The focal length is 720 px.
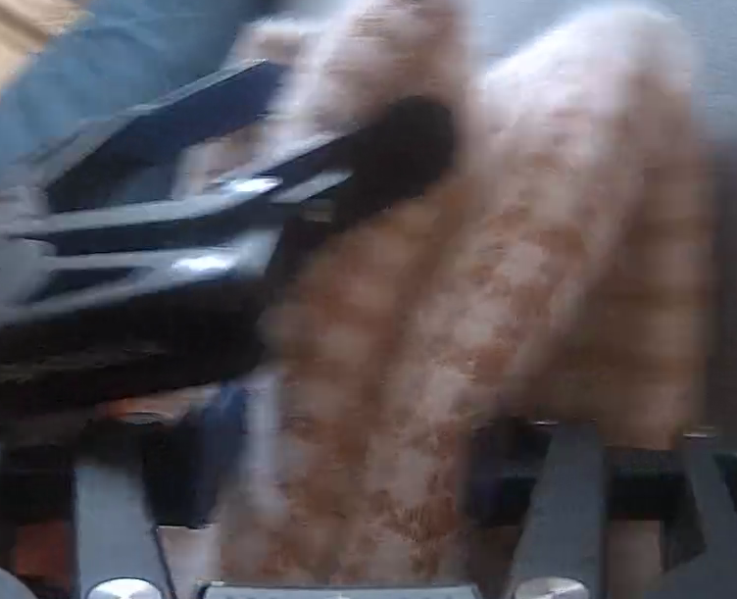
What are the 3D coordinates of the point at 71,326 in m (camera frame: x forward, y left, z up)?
(0.098, 0.042, -0.005)

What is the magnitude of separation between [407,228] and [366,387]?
1.16 inches

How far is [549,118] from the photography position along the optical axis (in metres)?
0.125

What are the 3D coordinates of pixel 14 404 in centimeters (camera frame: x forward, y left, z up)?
(10.4, 5.5, -1.8)

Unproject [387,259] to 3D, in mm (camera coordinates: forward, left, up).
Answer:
(132, -3, 7)

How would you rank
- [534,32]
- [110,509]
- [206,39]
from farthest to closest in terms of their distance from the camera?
[206,39] → [534,32] → [110,509]

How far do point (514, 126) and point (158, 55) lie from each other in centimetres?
64.2

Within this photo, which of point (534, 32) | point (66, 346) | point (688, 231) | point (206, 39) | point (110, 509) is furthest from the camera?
point (206, 39)

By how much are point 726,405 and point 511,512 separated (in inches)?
2.79

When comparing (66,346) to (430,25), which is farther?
(430,25)

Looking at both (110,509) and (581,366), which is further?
(581,366)

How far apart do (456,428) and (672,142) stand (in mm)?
67

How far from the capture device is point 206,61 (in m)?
0.702

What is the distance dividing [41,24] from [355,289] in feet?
4.702

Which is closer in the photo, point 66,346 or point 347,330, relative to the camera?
point 66,346

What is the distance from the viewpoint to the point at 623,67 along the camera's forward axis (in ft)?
0.414

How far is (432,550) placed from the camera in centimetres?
10.7

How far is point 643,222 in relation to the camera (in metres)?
0.122

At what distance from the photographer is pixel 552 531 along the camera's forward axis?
7.1 cm

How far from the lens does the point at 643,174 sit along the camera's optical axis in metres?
0.123

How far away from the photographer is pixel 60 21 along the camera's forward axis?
131.0 centimetres

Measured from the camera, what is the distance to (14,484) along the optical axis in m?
0.079

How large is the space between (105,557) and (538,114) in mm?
102
